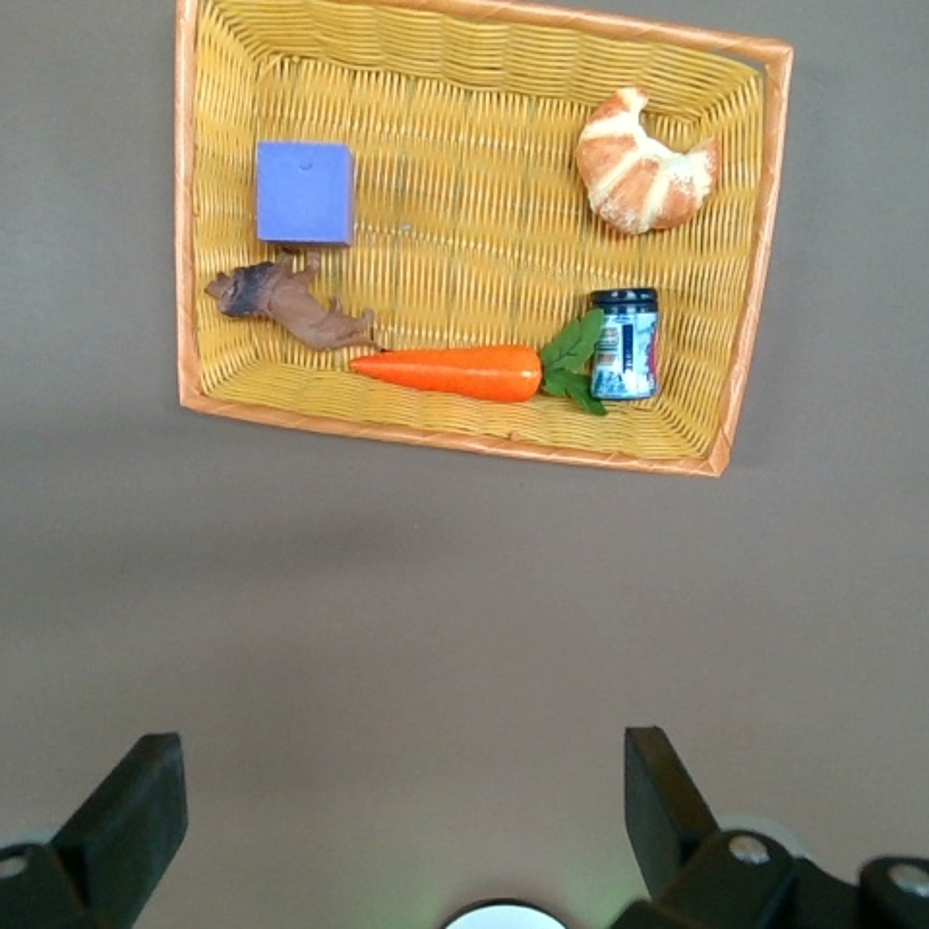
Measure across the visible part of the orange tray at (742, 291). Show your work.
Actual span ≈ 39.9 cm
Opposite edges: (175, 189), (767, 259)
Apparent span = √((767 - 175)² + (259 - 189)²) = 596 px
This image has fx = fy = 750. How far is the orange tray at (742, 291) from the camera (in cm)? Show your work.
Depth = focal length · actual span / apparent span = 750 · 39.9 / 596 = 50.2 cm
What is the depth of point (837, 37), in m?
0.53
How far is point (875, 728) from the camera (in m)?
0.65
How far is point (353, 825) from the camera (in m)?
0.67
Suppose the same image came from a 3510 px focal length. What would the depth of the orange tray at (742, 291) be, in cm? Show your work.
Depth = focal length · actual span / apparent span = 3510 · 39.9 / 596 = 235.0 cm
